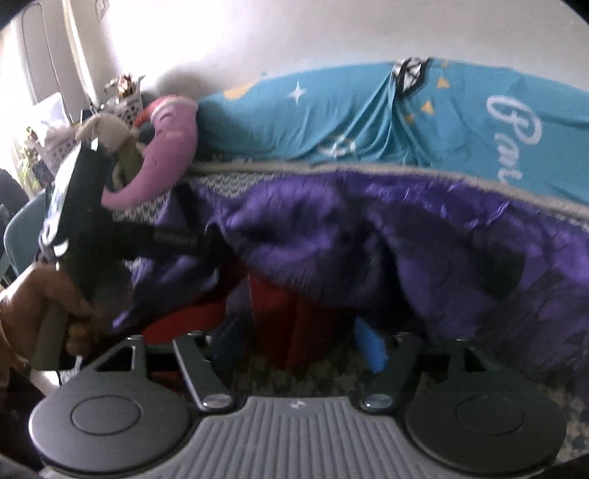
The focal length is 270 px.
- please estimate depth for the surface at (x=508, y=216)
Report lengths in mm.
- 194 mm
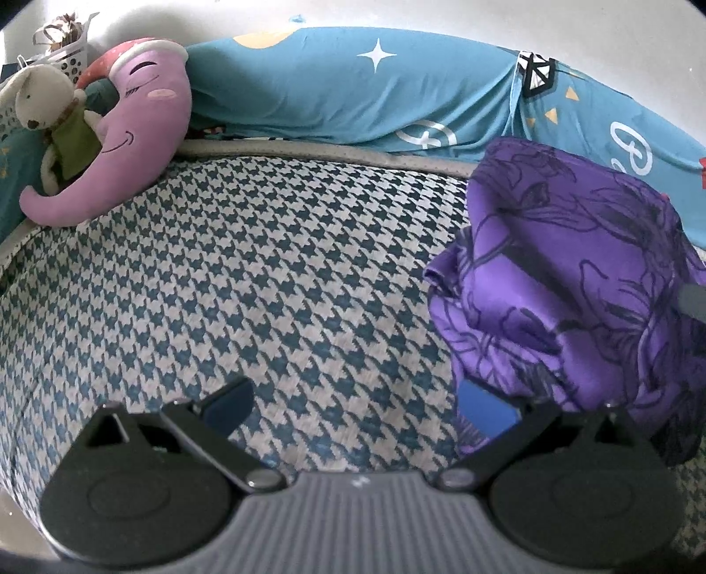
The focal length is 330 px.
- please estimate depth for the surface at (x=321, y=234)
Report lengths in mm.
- 299 mm
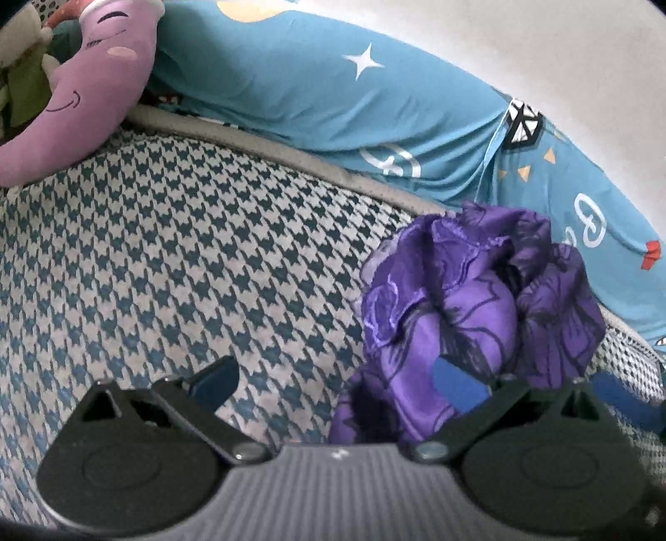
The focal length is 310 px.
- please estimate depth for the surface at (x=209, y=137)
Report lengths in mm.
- 319 mm
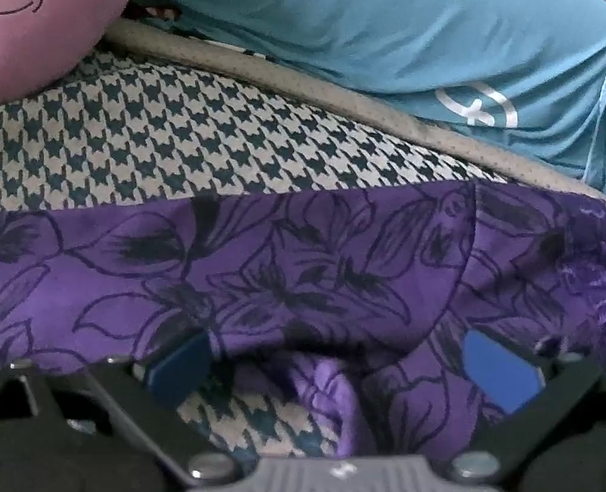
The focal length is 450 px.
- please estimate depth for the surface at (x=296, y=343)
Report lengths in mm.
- 199 mm
